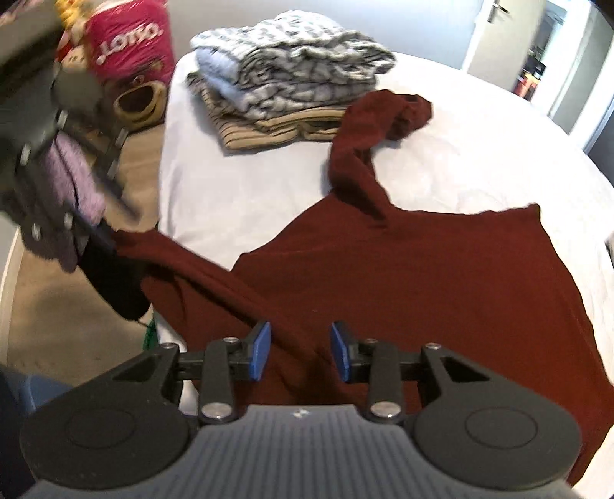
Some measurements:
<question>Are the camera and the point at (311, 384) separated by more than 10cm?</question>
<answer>Yes</answer>
